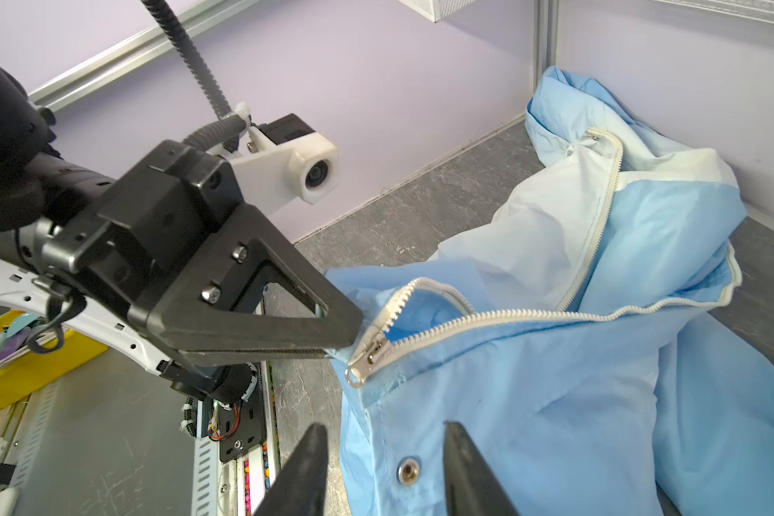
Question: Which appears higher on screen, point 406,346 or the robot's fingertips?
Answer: point 406,346

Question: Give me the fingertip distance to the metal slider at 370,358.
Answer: 0.053 m

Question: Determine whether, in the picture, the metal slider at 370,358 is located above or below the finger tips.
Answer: above

